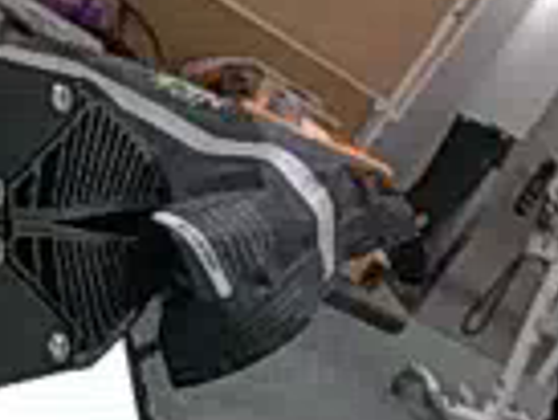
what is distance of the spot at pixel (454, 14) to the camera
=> 3.89 meters.
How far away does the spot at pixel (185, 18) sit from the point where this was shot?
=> 3.61 meters.
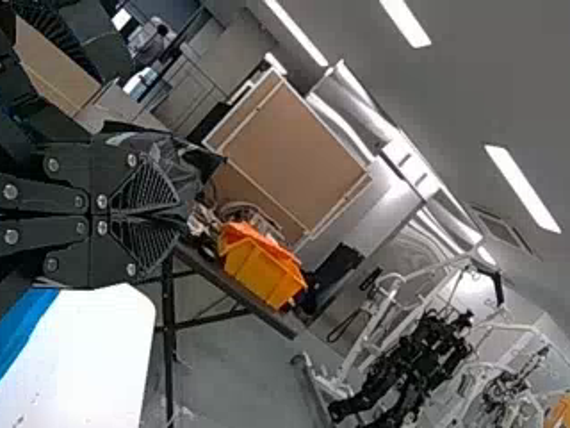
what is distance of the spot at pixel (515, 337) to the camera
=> 5.57 meters.
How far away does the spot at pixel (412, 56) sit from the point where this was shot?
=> 3.26 meters.
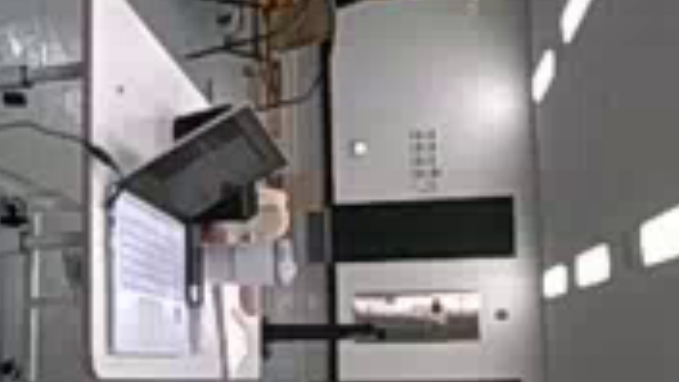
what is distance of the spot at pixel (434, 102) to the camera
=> 9.29 meters.
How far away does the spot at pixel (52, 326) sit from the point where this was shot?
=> 2.54 meters.
